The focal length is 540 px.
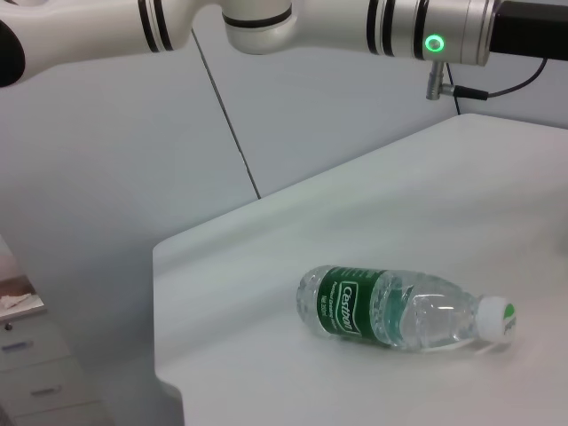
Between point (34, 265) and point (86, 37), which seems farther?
point (34, 265)

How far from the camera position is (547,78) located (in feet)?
2.441

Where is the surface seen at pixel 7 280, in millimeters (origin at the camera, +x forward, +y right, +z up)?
(1443, -751, -177)

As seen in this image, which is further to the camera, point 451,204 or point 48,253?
point 48,253

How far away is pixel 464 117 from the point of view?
94.8 centimetres

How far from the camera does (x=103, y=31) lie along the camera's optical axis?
1.407 ft

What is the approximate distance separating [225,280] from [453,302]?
0.341 metres

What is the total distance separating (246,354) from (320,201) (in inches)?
14.09

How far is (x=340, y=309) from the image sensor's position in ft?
1.452

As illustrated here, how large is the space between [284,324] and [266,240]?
22.9 cm

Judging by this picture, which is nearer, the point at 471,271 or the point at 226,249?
the point at 471,271

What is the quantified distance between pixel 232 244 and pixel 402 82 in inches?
16.86

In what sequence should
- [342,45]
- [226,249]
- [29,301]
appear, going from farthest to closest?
[29,301] → [226,249] → [342,45]

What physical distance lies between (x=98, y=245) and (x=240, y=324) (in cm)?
41.5

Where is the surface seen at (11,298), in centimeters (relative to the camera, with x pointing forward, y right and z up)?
(143.9, -73.9, -22.4)

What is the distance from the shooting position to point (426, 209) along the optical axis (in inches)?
26.31

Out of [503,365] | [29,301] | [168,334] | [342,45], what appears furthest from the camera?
[29,301]

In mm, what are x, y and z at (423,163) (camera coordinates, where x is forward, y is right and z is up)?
(815, 203, 77)

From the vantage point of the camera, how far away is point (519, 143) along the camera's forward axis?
2.478 feet

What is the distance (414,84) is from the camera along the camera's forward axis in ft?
3.135

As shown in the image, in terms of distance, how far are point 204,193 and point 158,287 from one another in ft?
0.731

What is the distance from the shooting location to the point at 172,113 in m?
0.854

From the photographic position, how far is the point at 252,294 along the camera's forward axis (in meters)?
0.618
